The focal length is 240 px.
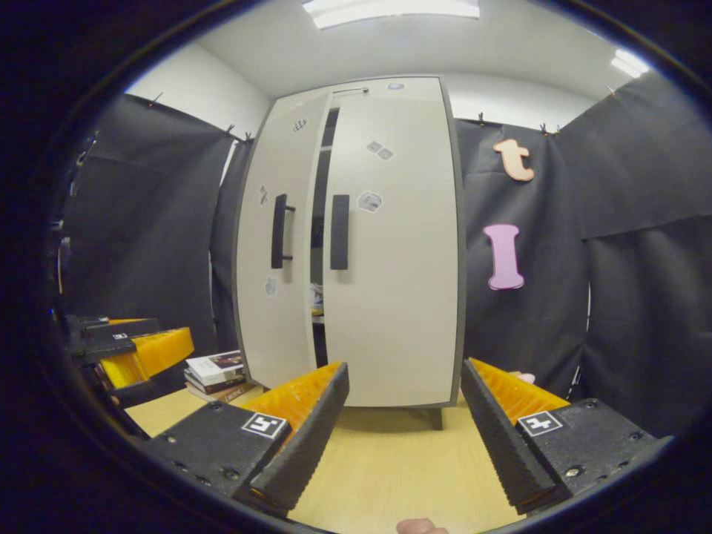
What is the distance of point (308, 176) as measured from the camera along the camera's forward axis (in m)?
0.409

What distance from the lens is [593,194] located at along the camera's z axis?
0.559 meters

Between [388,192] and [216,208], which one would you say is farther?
[216,208]

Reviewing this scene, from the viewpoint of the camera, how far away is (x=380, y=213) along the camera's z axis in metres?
0.423

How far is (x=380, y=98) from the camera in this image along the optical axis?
1.482 feet

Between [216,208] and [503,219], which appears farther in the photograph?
[216,208]

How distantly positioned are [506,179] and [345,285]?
90.2 centimetres

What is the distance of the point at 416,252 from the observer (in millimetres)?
416

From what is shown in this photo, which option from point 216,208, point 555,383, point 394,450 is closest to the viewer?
point 394,450

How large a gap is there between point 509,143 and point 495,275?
75.5 cm

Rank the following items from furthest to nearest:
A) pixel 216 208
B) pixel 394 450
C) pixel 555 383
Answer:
pixel 216 208 > pixel 555 383 > pixel 394 450

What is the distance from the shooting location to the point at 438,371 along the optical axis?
1.312 ft

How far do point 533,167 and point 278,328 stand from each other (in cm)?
120.6

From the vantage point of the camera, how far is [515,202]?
802mm

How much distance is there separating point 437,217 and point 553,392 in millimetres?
1100

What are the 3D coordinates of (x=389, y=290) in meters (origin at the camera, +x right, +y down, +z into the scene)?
(0.058, 0.047, 0.418)

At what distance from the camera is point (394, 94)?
1.477 ft

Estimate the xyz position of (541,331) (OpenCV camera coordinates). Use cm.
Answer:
(74.9, 30.4, 72.2)

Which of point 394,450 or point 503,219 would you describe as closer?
point 394,450

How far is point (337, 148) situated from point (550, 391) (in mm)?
1330

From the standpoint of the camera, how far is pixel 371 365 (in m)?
0.413

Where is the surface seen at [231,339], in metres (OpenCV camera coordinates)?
(-0.639, 0.391, 1.016)

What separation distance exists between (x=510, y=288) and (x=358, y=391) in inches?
29.02
